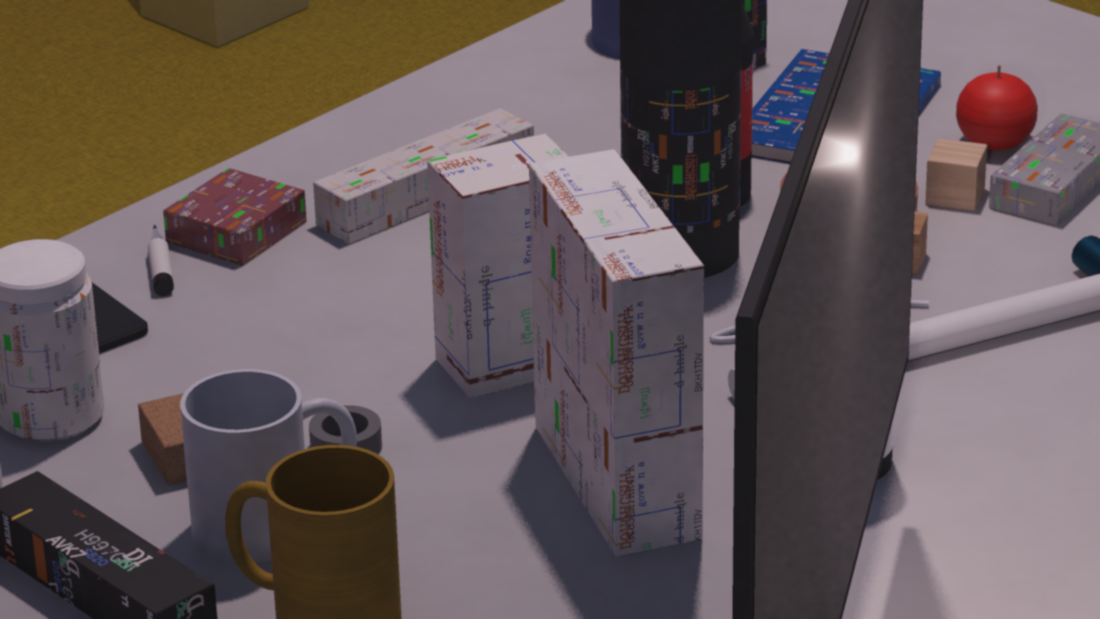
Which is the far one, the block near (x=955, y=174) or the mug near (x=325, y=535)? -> block
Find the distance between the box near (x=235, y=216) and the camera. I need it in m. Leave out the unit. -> 2.43
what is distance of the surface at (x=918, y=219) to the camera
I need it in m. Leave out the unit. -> 2.40
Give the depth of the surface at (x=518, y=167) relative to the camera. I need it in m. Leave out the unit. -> 2.21
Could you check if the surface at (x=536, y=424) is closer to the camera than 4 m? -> yes
